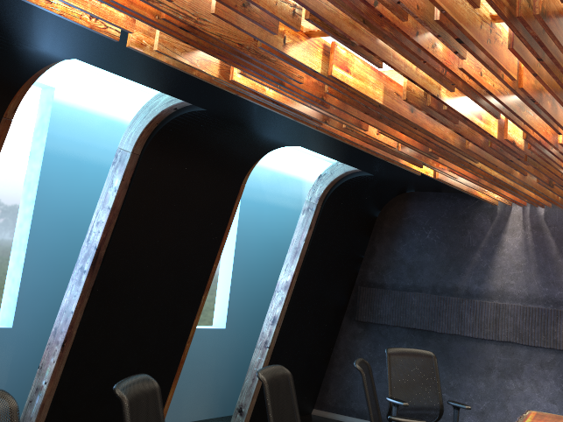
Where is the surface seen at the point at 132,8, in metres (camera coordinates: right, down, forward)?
(-0.70, -0.95, 3.50)

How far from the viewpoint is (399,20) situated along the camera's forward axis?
11.1 ft

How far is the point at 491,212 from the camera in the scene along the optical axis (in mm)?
9912

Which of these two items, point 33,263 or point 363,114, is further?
point 33,263

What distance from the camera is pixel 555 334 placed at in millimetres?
9356

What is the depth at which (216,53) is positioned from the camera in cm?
411

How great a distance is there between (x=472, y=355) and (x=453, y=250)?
4.19 ft

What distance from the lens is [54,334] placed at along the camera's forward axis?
6721mm

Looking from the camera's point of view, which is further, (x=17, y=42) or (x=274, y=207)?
(x=274, y=207)

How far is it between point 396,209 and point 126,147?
4967 millimetres

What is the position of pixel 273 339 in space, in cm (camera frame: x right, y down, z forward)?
(-10, 150, 948)

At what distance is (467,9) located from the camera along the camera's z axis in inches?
131

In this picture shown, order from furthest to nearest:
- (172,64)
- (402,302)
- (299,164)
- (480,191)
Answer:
(299,164) > (402,302) > (480,191) > (172,64)

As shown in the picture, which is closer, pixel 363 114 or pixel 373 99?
pixel 373 99

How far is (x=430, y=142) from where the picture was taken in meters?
6.09

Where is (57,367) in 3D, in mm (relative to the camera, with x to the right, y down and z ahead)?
(-1880, 1289, 6697)

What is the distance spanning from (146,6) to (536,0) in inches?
69.9

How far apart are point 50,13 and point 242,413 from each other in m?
6.46

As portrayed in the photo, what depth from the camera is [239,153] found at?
24.8ft

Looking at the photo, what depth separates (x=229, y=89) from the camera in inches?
197

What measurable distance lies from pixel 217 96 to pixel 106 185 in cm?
150

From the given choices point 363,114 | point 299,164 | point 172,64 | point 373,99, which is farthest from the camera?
point 299,164

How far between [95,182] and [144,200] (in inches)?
48.3
